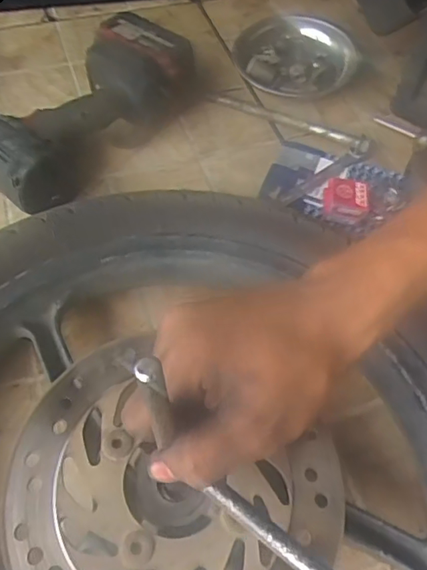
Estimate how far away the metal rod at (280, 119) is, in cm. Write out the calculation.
Endpoints: (206, 99), (370, 149)
Real span: about 19.3 cm
Span in the image = sqrt((370 - 206)^2 + (149 - 99)^2) = 171 px
Focal length: about 520 px
Depth = focal length * real span / span in the image = 520 * 19.3 / 171 = 58.7 cm
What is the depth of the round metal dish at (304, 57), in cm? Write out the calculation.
Endpoints: (234, 57), (360, 57)
Real span: about 15.2 cm
Span in the image = 360 - 234 = 126 px
Depth = focal length * real span / span in the image = 520 * 15.2 / 126 = 62.7 cm
